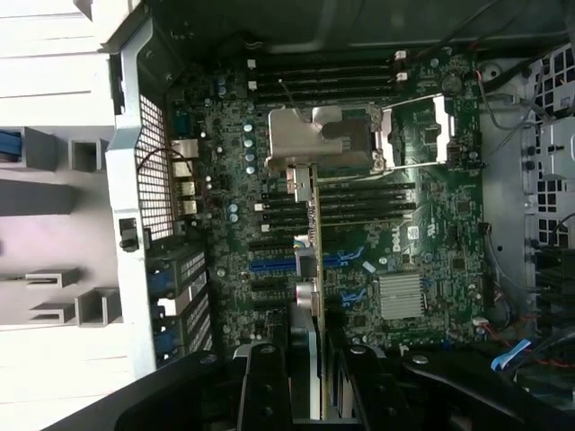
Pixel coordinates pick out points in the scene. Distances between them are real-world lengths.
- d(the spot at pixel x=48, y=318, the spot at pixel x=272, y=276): 227 mm
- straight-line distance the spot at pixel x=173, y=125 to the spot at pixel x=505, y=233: 360 mm
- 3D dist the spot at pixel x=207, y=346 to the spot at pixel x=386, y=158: 248 mm
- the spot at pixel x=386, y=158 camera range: 346 mm
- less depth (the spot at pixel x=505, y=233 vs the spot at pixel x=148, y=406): the spot at pixel x=148, y=406
